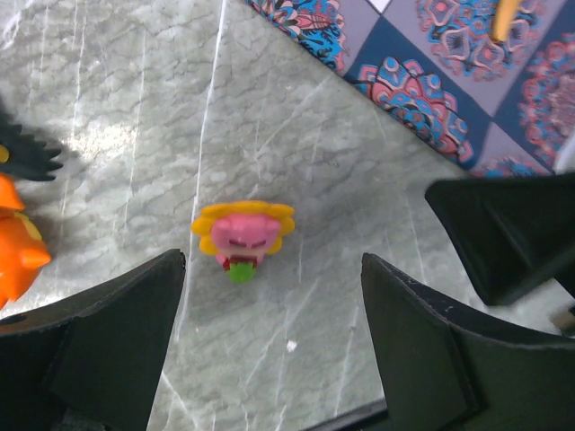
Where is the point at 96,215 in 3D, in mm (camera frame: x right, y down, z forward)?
(-117, -1, 215)

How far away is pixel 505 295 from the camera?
0.485ft

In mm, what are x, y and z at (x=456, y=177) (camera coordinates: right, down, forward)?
(132, -31, 271)

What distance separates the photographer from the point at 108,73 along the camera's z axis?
0.20m

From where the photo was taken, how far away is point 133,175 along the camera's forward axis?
0.22 metres

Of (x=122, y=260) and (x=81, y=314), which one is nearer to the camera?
(x=81, y=314)

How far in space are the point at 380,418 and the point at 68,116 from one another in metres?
0.32

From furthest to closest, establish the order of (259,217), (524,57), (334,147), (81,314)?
(524,57) → (334,147) → (259,217) → (81,314)

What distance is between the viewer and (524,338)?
63 millimetres

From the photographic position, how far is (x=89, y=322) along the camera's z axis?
79mm

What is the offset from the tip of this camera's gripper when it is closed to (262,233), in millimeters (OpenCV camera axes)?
(-7, -10, 37)

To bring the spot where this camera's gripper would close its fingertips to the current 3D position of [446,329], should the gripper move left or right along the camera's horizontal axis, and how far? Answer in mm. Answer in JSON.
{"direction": "right", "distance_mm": 39}

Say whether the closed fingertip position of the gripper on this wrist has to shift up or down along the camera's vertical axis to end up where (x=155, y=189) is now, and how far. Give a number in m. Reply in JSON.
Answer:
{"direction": "up", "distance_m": 0.035}

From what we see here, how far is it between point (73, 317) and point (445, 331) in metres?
0.08

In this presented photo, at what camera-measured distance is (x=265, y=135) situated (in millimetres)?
232

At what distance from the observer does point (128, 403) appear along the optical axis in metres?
0.10

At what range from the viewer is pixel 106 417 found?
0.09 meters

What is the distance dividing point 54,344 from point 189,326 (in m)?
0.18

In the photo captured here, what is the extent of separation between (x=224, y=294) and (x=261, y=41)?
0.553ft

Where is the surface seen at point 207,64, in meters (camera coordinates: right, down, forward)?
(-0.049, -0.095, 0.217)

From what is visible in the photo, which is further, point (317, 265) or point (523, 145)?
point (523, 145)

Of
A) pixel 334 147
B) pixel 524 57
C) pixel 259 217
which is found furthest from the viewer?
pixel 524 57

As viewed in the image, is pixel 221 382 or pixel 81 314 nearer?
pixel 81 314

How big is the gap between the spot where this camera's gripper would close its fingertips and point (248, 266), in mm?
60

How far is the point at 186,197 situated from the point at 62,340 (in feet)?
0.53

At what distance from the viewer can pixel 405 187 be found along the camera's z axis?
262 mm

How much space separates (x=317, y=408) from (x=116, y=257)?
0.618 feet
